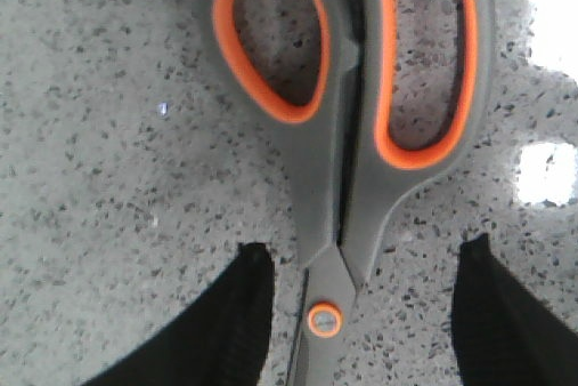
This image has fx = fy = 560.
How far is the little orange screw from my fingertips? Answer: The little orange screw is located 2.4 inches from the end effector's fingertips.
